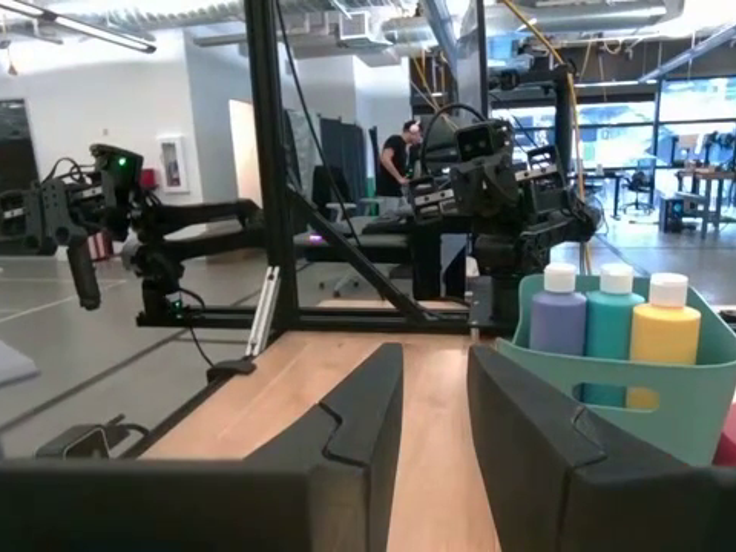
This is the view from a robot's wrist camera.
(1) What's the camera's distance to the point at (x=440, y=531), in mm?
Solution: 358 millimetres.
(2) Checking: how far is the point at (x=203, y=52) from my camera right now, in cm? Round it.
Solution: 548 centimetres.
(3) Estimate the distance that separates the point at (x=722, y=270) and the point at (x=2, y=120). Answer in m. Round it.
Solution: 7.21 metres.
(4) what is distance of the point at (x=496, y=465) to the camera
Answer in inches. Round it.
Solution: 3 inches.
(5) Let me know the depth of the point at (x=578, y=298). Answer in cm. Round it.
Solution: 43 centimetres.
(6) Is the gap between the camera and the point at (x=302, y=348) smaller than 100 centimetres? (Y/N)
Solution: Y.
